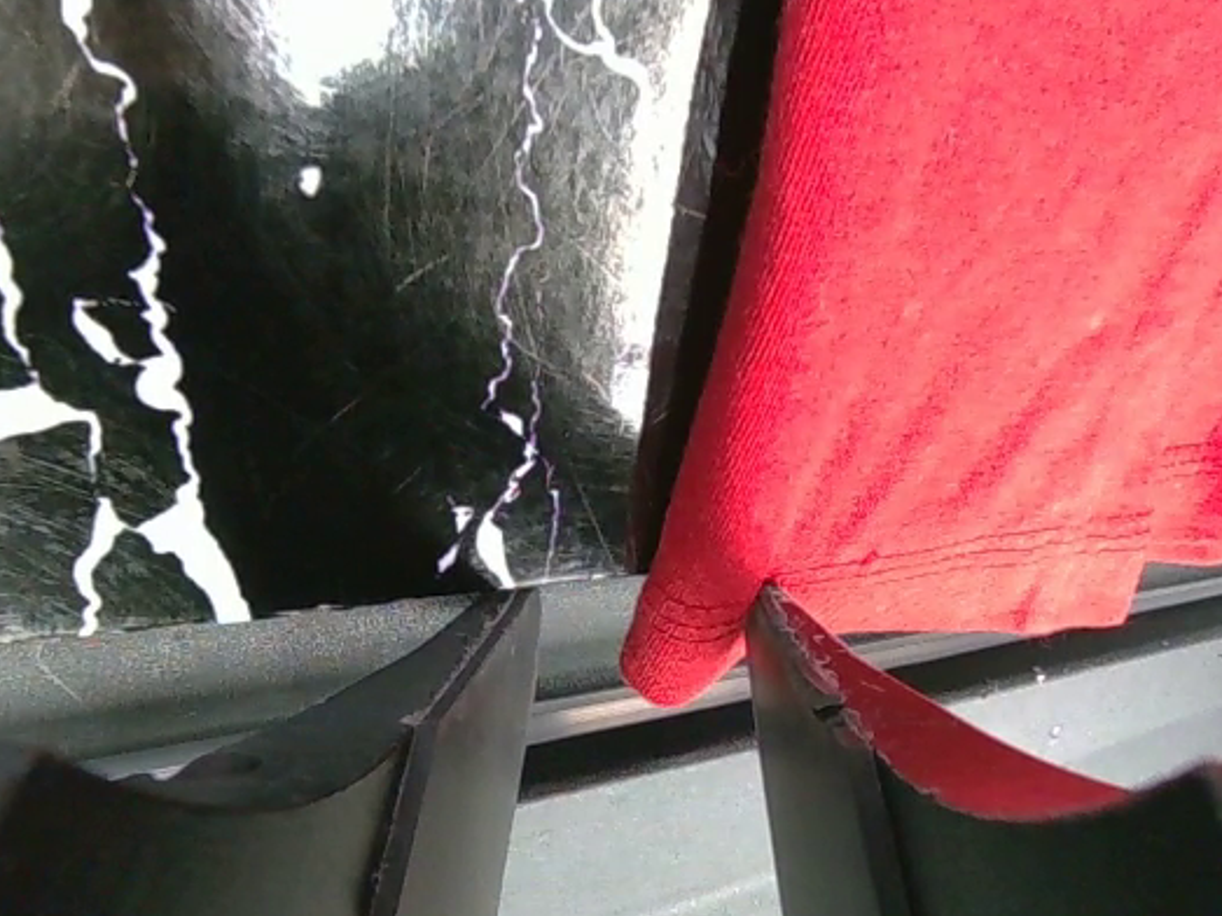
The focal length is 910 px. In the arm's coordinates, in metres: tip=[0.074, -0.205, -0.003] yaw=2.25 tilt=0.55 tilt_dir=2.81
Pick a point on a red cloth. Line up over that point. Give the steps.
Red cloth: pixel (1054, 332)
Spot straight below the gripper: (634, 610)
Error right in the picture ≈ 0.070 m
Error up in the picture ≈ 0.040 m
Picture right, in the arm's axes = (cos(yaw), sin(yaw)) = (cos(2.25), sin(2.25)) = (-0.628, 0.778)
Picture up, in the arm's axes = (-sin(yaw), cos(yaw)) = (-0.778, -0.628)
Move = error right × picture right + error up × picture up = 0.070 × (-0.628, 0.778) + 0.040 × (-0.778, -0.628) = (-0.075, 0.029) m
Target = tip + move = (0.074, -0.205) + (-0.075, 0.029) = (-0.001, -0.176) m
Distance to move = √((-0.075)² + 0.029²) = 0.080 m
Lined up already (within 0.02 m)? 0.080 ≥ 0.02, so no
